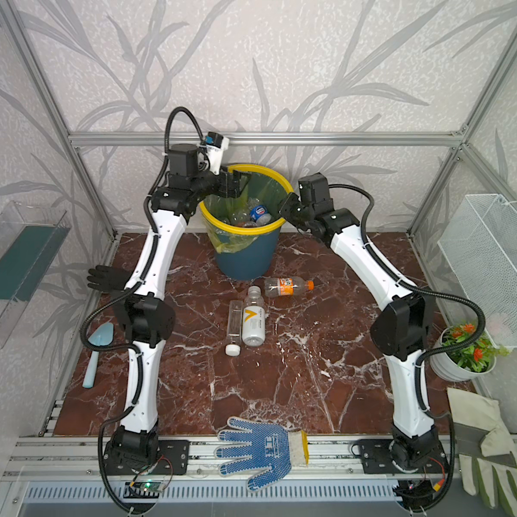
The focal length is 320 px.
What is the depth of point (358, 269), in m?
0.63
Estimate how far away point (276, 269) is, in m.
1.12
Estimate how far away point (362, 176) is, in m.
1.11
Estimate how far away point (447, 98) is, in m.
0.90
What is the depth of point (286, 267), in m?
1.14
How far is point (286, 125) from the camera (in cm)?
96.8
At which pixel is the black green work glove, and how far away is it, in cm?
(106, 278), 108.2 cm
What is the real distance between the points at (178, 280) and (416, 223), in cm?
93.3
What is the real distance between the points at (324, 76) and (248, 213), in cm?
44.1
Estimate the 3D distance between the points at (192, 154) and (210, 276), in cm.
51.4
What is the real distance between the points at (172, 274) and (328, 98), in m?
0.74
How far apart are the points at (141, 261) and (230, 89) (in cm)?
57.6
